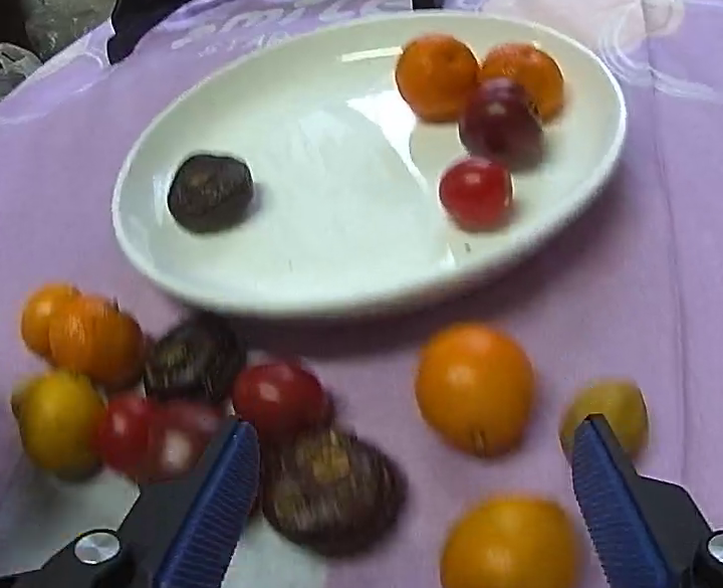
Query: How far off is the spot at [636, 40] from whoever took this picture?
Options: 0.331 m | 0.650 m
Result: 0.331 m
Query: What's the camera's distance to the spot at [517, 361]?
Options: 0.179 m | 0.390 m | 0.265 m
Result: 0.179 m
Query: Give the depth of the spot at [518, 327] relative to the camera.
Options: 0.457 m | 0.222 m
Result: 0.222 m
